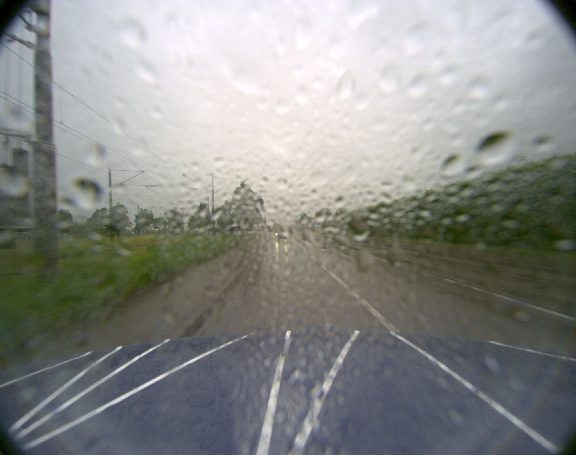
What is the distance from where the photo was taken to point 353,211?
30455 mm

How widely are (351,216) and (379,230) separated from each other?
8535mm

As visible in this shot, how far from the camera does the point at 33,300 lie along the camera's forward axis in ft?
10.1

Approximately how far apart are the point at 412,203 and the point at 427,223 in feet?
7.67

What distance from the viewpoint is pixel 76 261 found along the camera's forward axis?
20.7ft

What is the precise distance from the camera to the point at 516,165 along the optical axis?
30.4ft

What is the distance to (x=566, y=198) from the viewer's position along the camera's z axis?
24.8 ft

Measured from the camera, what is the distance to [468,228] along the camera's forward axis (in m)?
11.7

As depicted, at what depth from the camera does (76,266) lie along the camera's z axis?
17.2ft

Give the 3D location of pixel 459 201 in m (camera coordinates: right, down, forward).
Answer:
(10.19, -1.70, 12.10)

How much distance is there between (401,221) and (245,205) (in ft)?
55.9

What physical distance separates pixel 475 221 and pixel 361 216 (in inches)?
643

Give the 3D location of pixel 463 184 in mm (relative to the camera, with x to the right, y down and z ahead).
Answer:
(10440, -2723, 12126)

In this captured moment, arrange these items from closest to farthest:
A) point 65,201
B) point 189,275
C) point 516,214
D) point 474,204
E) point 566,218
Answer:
point 65,201 → point 189,275 → point 566,218 → point 516,214 → point 474,204

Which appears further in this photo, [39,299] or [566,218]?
[566,218]

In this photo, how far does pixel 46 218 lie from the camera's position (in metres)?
4.36

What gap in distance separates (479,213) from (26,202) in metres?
16.6

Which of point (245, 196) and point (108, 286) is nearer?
point (108, 286)

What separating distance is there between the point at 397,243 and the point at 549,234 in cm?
817

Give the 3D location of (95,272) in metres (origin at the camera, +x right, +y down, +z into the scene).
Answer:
(-5.00, 1.10, 5.22)

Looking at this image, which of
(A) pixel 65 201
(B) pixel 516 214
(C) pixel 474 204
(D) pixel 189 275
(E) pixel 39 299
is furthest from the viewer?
(C) pixel 474 204

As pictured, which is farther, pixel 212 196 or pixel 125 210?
pixel 125 210

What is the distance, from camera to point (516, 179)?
29.5 ft
